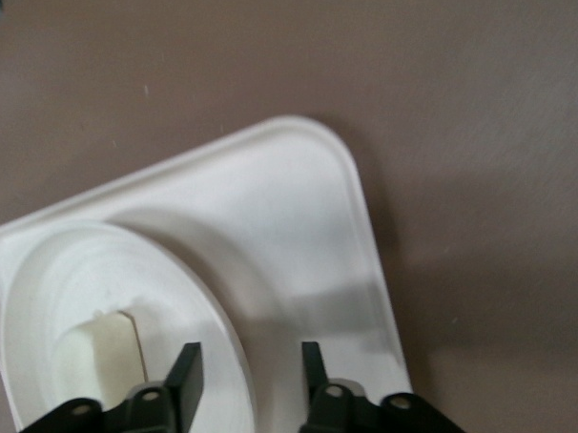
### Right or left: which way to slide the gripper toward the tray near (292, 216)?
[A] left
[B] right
[B] right

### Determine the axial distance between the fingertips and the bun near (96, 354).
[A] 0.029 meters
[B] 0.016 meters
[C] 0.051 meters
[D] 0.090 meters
[C] 0.051 meters

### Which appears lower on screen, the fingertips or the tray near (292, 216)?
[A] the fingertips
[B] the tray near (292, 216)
[A] the fingertips

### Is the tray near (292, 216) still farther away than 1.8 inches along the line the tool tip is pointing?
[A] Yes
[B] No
[B] No

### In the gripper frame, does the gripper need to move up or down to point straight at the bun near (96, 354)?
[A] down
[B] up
[A] down

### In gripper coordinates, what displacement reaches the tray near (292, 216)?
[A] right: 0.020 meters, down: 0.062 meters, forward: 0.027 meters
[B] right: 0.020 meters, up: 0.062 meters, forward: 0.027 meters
[B] right: 0.020 meters, up: 0.062 meters, forward: 0.027 meters

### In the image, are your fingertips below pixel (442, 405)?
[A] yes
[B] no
[B] no

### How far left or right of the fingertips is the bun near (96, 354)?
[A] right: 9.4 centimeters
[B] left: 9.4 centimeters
[B] left: 9.4 centimeters

